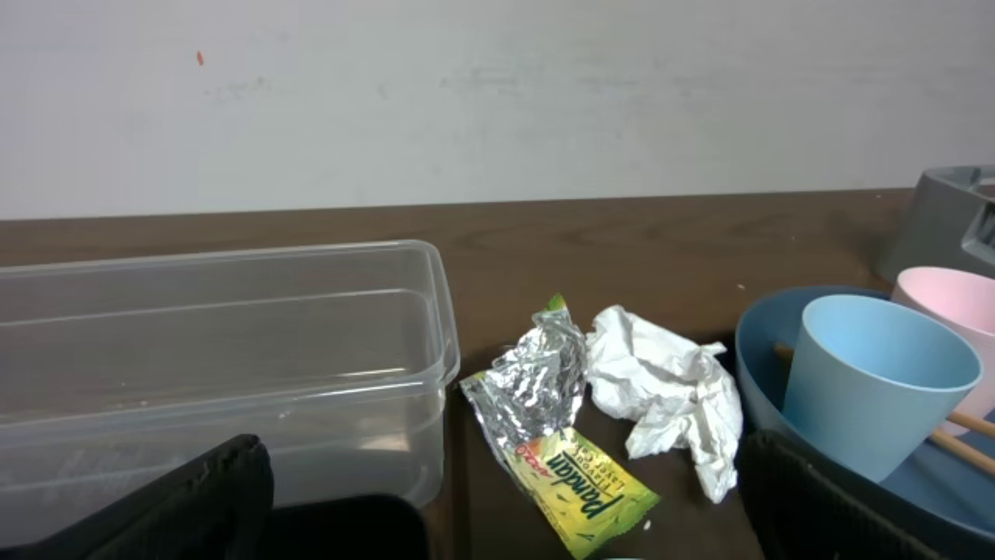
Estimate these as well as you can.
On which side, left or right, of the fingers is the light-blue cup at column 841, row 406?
Right.
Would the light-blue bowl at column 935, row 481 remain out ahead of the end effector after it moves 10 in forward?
No.
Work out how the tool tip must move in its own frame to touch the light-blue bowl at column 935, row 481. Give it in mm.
Right by 242 mm / down by 150 mm / forward by 131 mm.
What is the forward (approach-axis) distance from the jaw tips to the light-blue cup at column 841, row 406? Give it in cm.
12.3 cm.
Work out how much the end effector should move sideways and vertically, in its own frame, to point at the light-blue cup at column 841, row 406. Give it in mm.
Right by 167 mm / down by 91 mm.
